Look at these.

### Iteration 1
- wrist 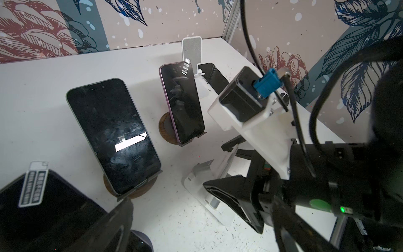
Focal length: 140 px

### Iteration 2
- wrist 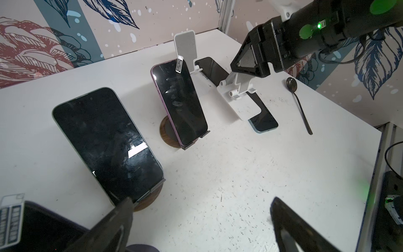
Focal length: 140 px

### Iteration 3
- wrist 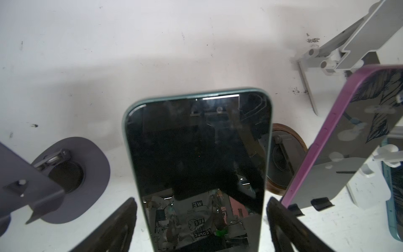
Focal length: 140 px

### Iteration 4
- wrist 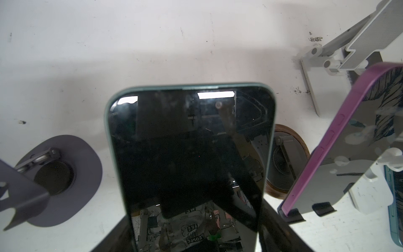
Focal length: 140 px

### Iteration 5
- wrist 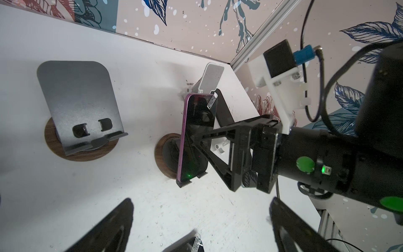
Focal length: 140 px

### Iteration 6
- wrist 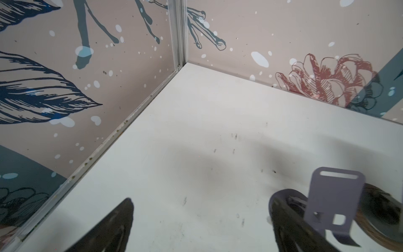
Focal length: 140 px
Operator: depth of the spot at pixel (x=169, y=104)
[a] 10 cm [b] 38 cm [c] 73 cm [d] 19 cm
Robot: b
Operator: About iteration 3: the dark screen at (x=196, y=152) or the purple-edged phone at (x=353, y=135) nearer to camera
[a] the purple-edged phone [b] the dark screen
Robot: b
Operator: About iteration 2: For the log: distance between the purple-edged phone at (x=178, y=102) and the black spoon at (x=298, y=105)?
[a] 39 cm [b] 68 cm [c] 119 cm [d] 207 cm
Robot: a
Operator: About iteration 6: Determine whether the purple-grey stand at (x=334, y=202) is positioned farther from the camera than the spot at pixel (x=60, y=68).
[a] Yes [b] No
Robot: b
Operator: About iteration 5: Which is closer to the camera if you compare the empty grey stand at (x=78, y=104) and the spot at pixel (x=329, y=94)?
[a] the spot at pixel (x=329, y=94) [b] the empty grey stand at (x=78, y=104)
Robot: b
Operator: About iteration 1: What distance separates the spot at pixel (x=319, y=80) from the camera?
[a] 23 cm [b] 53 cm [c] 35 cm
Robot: b
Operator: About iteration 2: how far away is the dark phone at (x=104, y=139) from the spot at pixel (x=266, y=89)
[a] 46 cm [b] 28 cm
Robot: a
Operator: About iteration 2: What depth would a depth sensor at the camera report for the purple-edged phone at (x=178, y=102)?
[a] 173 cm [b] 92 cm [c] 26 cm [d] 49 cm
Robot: c
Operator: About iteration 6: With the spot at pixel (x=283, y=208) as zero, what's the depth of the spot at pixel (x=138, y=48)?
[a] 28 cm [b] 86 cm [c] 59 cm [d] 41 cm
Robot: a
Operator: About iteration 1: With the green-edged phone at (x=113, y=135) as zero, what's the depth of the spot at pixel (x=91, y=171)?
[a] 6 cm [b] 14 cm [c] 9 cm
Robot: a
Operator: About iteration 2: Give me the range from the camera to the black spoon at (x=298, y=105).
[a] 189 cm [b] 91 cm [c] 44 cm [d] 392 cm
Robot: c
